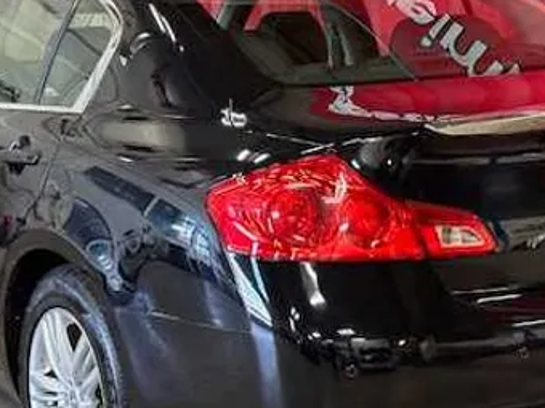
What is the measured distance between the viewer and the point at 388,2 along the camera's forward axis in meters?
3.11

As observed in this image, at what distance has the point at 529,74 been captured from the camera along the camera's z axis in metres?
2.86

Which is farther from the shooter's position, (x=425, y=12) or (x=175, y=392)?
(x=425, y=12)

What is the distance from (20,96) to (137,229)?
0.76 m

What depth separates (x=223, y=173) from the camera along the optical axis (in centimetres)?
247

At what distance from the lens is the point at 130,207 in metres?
2.63

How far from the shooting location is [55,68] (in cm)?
312

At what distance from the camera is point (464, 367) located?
2346mm

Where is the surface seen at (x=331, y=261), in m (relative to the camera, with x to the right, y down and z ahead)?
(0.10, 0.10, 2.33)

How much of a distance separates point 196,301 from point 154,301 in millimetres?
128

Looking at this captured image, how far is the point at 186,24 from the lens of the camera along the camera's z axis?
2877 mm

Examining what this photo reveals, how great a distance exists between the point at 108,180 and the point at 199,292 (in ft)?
1.32

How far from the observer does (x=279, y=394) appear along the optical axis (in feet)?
7.67

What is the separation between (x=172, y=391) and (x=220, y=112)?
55cm

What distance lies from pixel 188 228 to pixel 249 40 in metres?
0.57

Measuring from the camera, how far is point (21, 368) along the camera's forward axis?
3.13 meters

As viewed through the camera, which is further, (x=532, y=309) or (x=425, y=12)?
(x=425, y=12)

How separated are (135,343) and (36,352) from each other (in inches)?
21.4

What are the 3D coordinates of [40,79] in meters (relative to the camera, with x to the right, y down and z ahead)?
(-0.55, -0.30, 3.16)

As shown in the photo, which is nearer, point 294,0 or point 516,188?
point 516,188

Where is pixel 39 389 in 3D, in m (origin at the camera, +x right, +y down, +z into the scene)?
(-0.54, 0.43, 3.08)
